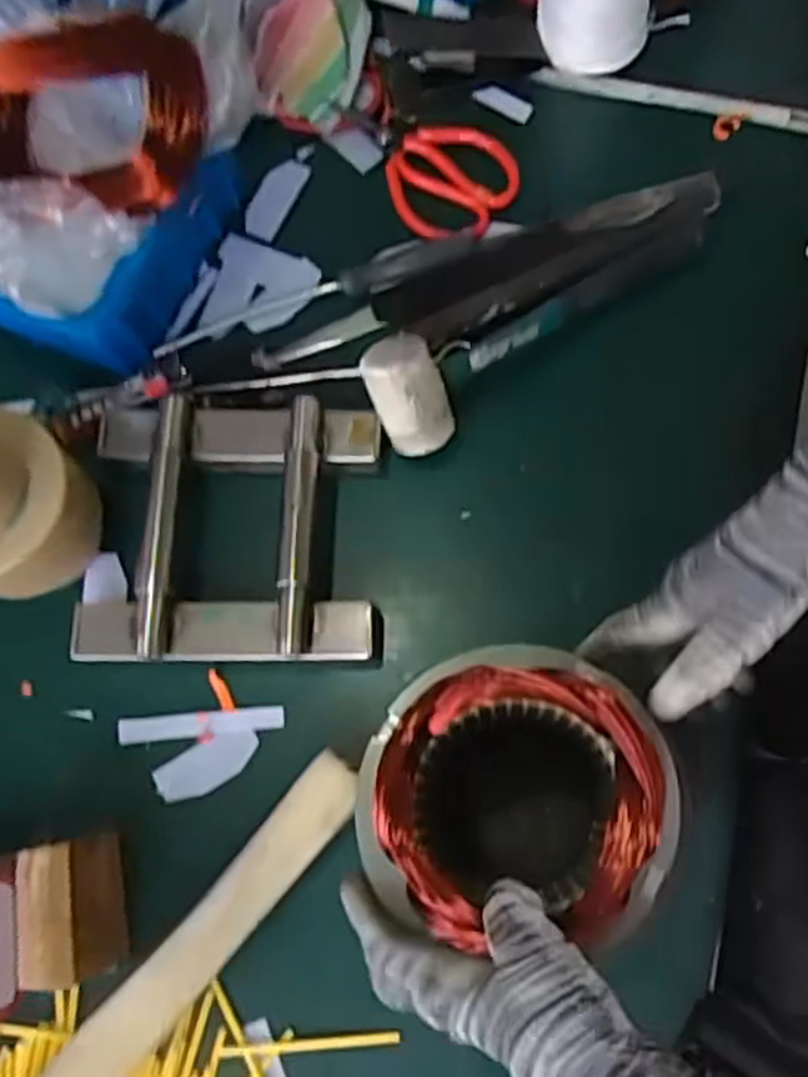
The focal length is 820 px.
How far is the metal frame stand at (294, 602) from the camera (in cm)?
56.2
